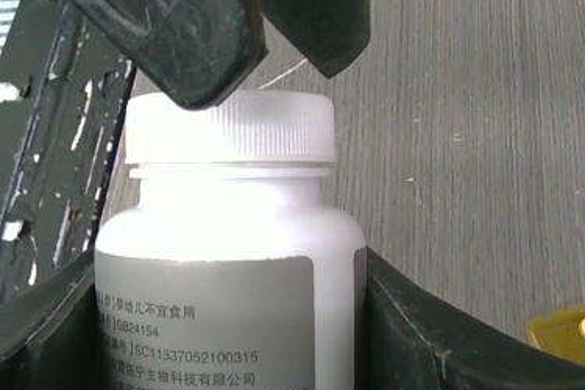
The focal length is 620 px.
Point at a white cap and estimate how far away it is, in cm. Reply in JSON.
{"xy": [261, 125], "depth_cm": 9.8}
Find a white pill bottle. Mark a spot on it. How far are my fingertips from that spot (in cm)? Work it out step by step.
Where the fingertips would meet: at (232, 253), depth ≈ 14.9 cm
White pill bottle: at (230, 278), depth ≈ 9.1 cm
Ahead = object depth - fingertip depth = 9.1 - 14.9 = -5.8 cm
Right of the fingertips ≈ 0.1 cm
Down from the fingertips ≈ -0.3 cm
Distance = sqrt(ahead^2 + right^2 + down^2) = sqrt((-5.8)^2 + 0.1^2 + (-0.3)^2) = 5.8 cm
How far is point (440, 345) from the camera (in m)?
0.082
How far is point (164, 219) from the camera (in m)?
0.097
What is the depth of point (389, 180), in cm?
32.1
